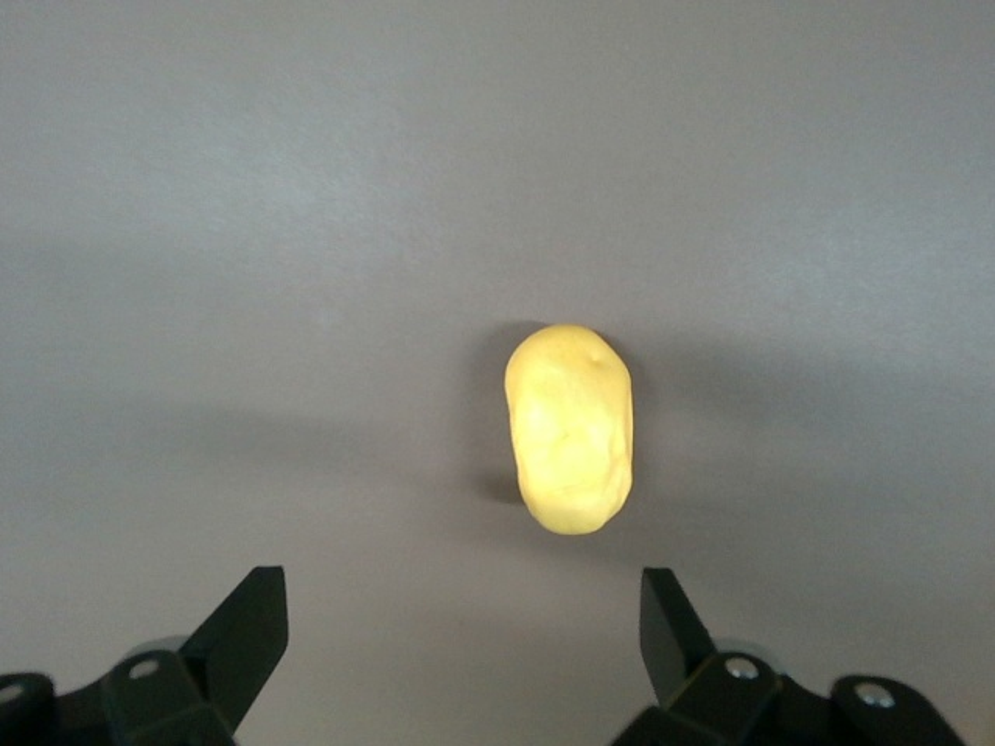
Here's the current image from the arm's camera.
Is the target, the potato, left or right of where the fingers are?
A: right
B: left
Answer:
A: right
To get the potato straight ahead of the gripper, up or down in its camera view?
A: down
B: up
Answer:
B: up
How far does the hand need to go straight ahead to be even with the potato?
A: 18 centimetres
B: 5 centimetres
C: 34 centimetres
D: 9 centimetres
Answer:
D: 9 centimetres
